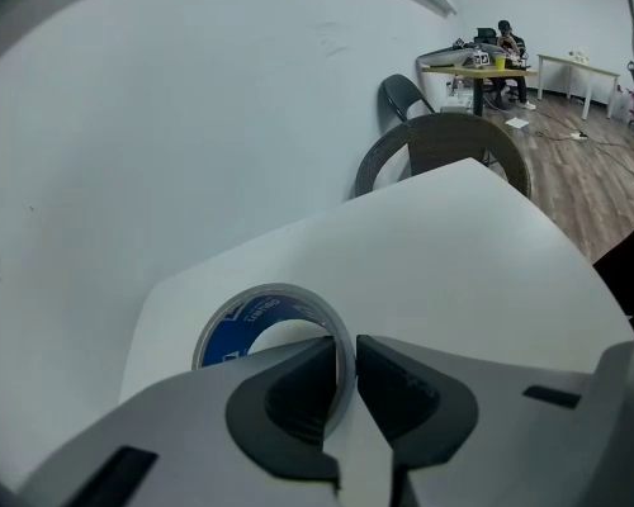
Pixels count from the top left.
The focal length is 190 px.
I want to know how far the white table @ (448, 255) is from the camera. Measure in mm.
Answer: 133 mm
Estimate how far the white table @ (448, 255) lies from the spot at pixel (291, 200) in the physical scene. Measure in mm.
Answer: 467 mm
Give the depth of the spot at pixel (184, 260) relative to the camera. Measure in mm.
Answer: 377 mm
depth of the spot at pixel (291, 200)
Measure in mm.
Answer: 536 mm
Which object, the spot at pixel (283, 290) or the spot at pixel (463, 129), has more distance to the camera?
Answer: the spot at pixel (463, 129)
what depth is the spot at pixel (440, 183) at
Measure in mm.
Answer: 176 mm
How much distance separates the camera from the spot at pixel (231, 170)? Measure in mm.
Answer: 398 mm
